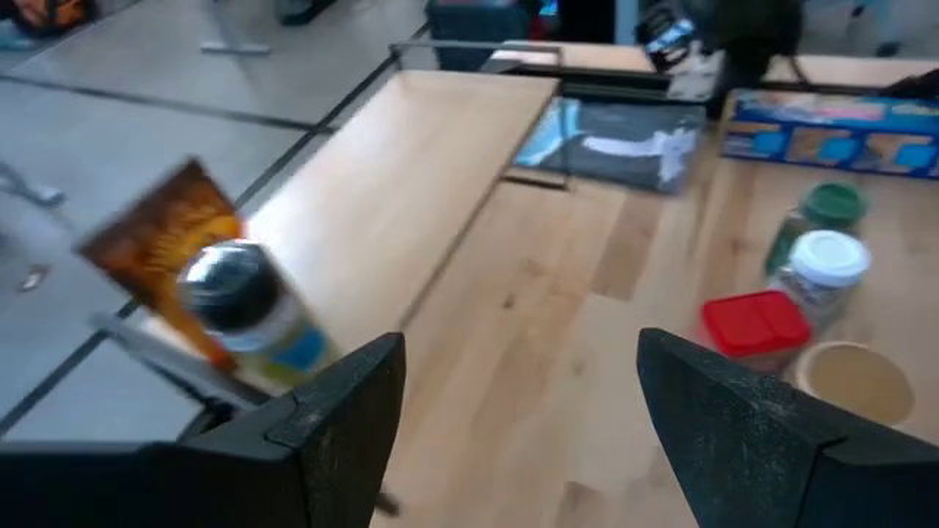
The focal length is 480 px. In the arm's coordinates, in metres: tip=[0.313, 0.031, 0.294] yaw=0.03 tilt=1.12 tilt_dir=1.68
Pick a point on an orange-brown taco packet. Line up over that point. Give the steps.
Orange-brown taco packet: pixel (184, 217)
Spot straight below the gripper: below the image
Error right in the image ≈ -0.184 m
Error up in the image ≈ 0.141 m
Image right, in the arm's axes = (cos(yaw), sin(yaw)) = (cos(0.03), sin(0.03)) = (1.000, 0.030)
Image up, in the arm's axes = (-sin(yaw), cos(yaw)) = (-0.030, 1.000)
Move = error right × image right + error up × image up = -0.184 × (1.000, 0.030) + 0.141 × (-0.030, 1.000) = (-0.188, 0.135) m
Goal = tip + move = (0.313, 0.031) + (-0.188, 0.135) = (0.125, 0.166) m
Length of the move = √((-0.188)² + 0.135²) = 0.231 m
Already lined up (within 0.02 m)? 0.231 ≥ 0.02, so no
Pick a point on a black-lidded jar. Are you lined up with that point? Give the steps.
Black-lidded jar: pixel (250, 310)
Spot straight below the gripper: below the image
Error right in the image ≈ -0.125 m
Error up in the image ≈ 0.074 m
Image right, in the arm's axes = (cos(yaw), sin(yaw)) = (cos(0.03), sin(0.03)) = (1.000, 0.030)
Image up, in the arm's axes = (-sin(yaw), cos(yaw)) = (-0.030, 1.000)
Move = error right × image right + error up × image up = -0.125 × (1.000, 0.030) + 0.074 × (-0.030, 1.000) = (-0.127, 0.070) m
Goal = tip + move = (0.313, 0.031) + (-0.127, 0.070) = (0.186, 0.101) m
Length of the move = √((-0.127)² + 0.070²) = 0.145 m
Lined up (within 0.02 m)? 0.145 ≥ 0.02, so no
